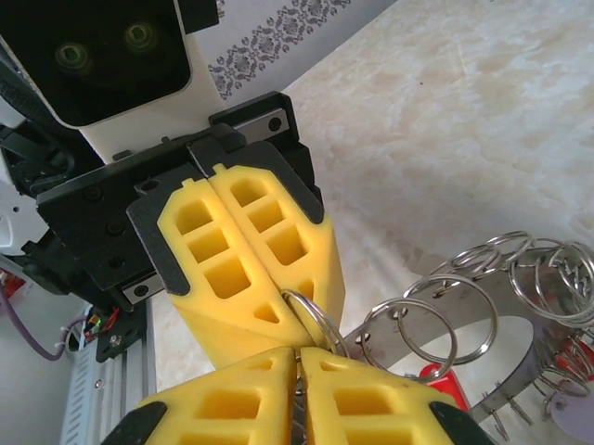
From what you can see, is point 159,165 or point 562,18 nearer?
point 159,165

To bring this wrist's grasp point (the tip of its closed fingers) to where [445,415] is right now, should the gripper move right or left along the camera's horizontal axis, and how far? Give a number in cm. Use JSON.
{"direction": "right", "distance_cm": 2.4}

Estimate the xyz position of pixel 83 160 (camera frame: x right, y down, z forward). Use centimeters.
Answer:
(-13.2, -4.0, 22.3)

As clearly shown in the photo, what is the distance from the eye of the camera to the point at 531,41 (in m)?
0.41

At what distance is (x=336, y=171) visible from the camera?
43.8cm

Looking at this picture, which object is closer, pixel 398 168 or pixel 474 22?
pixel 398 168

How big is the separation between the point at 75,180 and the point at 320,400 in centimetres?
10.8

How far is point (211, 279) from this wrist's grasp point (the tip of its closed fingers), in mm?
32

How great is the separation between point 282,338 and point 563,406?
0.19 meters

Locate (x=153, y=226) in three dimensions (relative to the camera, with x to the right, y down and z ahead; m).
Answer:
(-0.042, 0.000, 0.106)

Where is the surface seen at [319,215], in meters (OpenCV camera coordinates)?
(0.007, -0.003, 0.108)

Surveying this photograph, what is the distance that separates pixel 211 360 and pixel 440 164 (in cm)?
31.9

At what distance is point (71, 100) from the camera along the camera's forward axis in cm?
10.2

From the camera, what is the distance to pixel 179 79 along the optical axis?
0.384 feet

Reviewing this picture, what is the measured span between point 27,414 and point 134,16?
55.0 cm

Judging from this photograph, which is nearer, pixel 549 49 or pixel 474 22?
pixel 549 49

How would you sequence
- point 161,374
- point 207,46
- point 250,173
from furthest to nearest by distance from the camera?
point 207,46 > point 161,374 > point 250,173

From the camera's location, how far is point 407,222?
33.2cm

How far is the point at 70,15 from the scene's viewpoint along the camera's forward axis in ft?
0.28

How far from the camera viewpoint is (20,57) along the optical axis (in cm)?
8.8

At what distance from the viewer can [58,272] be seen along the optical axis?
0.41 metres

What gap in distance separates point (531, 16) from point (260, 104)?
45.8 centimetres

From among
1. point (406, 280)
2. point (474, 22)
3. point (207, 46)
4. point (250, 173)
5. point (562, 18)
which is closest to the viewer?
point (250, 173)

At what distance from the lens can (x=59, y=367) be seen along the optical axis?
485mm

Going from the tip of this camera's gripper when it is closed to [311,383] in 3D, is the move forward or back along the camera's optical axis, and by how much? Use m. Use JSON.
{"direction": "back", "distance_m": 0.023}

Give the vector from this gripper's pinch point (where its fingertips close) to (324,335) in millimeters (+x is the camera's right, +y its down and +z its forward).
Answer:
(6, -8, -2)
